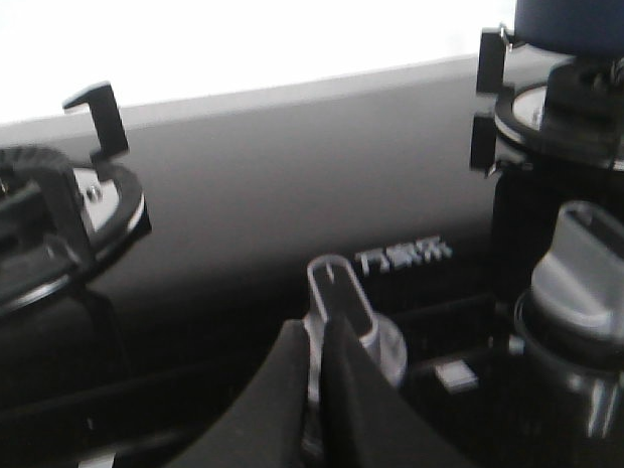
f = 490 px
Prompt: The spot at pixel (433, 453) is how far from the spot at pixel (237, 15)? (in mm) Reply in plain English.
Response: distance from the spot at pixel (237, 15) to the spot at pixel (433, 453) is roughly 521 millimetres

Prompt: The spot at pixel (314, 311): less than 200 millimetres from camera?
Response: Yes.

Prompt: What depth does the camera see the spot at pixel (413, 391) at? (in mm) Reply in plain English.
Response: In camera coordinates, the spot at pixel (413, 391) has a depth of 177 millimetres.

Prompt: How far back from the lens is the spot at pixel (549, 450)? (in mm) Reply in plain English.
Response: In this image, the depth of the spot at pixel (549, 450) is roughly 154 millimetres.

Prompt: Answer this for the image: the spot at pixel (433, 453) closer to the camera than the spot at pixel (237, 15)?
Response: Yes.

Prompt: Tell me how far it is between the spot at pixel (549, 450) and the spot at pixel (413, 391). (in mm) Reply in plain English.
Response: The distance of the spot at pixel (549, 450) from the spot at pixel (413, 391) is about 45 millimetres.

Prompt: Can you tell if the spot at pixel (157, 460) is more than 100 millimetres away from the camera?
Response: Yes.

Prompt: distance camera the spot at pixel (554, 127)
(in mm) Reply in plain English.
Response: The depth of the spot at pixel (554, 127) is 357 millimetres.

